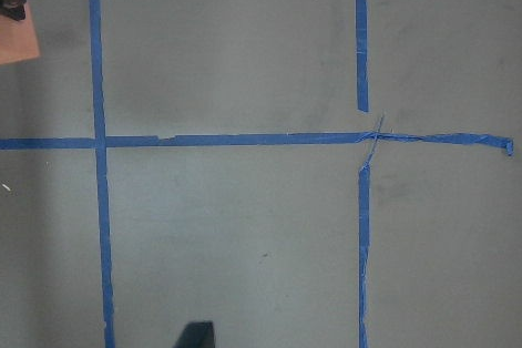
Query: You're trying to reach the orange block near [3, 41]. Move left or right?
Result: Easy: left.
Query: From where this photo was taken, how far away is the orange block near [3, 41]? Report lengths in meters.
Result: Approximately 0.376 metres.
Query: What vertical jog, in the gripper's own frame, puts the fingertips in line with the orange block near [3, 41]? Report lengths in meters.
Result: A correction of 0.111 metres up.
